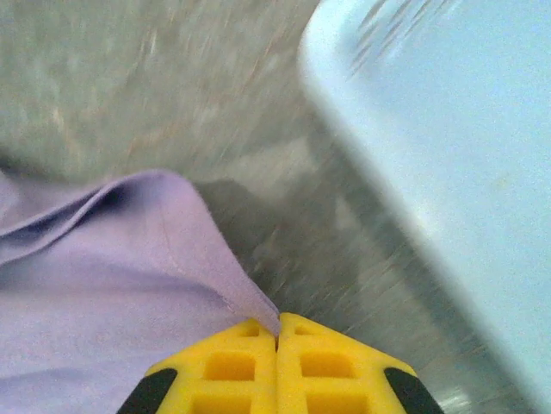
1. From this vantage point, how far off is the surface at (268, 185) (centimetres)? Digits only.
17.5
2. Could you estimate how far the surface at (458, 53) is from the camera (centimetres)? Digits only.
16.0
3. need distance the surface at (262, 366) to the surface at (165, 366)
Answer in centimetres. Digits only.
1.9
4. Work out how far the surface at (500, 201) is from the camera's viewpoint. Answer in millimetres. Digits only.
162
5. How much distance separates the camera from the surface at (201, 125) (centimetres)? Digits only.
17.6
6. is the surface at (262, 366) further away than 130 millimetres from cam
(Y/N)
N
